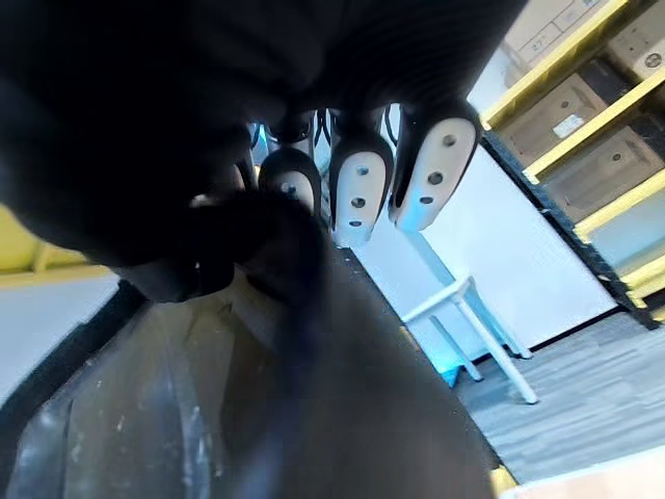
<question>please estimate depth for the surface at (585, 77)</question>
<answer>1.169m</answer>
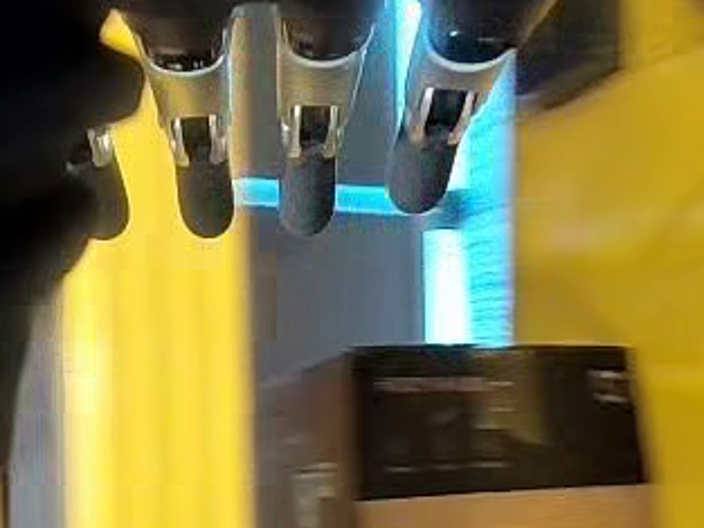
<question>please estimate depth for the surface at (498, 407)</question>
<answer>0.542m</answer>
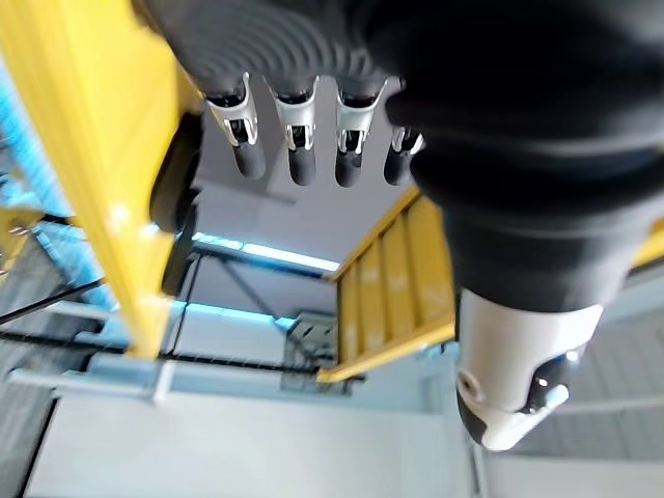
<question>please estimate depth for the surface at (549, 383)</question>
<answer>0.132m</answer>
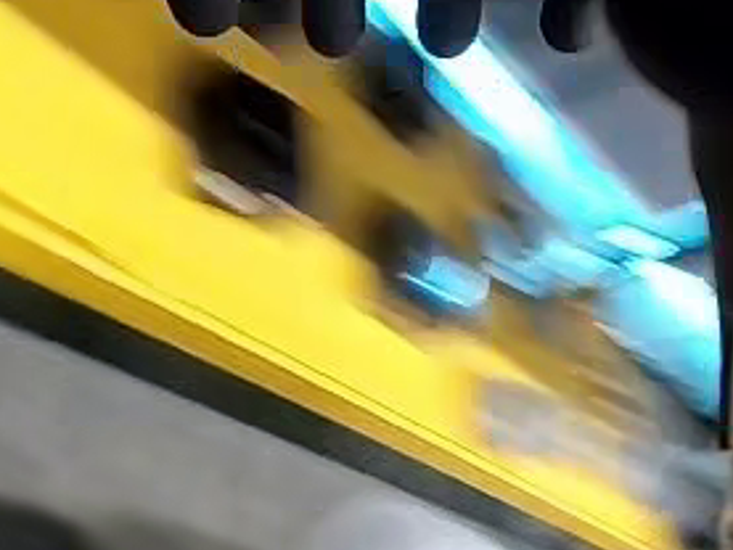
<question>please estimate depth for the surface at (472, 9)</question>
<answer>0.157m</answer>
